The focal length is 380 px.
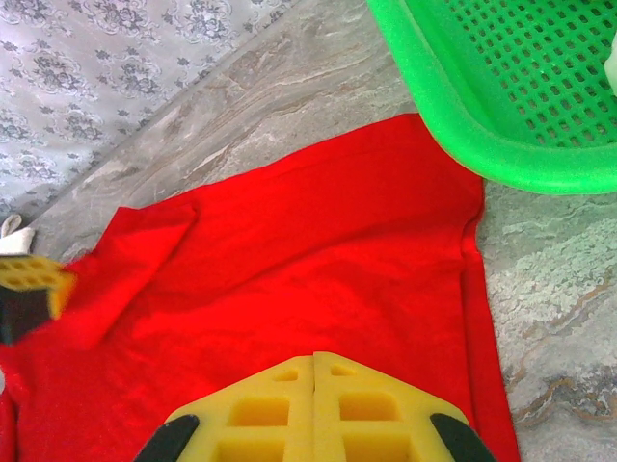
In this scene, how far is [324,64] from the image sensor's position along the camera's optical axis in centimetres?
34.1

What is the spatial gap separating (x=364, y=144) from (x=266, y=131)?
110 millimetres

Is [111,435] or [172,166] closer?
[111,435]

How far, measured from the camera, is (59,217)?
54.0 centimetres

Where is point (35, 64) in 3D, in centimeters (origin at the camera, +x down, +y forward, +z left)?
(-18.6, 41.5, 30.6)

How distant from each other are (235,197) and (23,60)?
29.6cm

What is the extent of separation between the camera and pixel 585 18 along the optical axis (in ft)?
0.74

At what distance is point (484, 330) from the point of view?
0.687 ft

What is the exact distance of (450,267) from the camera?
227 mm

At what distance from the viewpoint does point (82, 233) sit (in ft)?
1.60

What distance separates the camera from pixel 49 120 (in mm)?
480

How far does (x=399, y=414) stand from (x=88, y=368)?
0.42 metres

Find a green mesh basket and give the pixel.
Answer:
(463, 145)

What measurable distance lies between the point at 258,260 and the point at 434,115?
194 mm

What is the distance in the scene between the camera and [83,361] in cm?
39.6

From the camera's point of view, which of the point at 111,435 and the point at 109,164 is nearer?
the point at 111,435

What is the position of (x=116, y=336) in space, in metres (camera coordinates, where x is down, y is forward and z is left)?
(0.106, 0.378, 0.196)

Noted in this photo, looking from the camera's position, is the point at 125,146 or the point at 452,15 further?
the point at 125,146
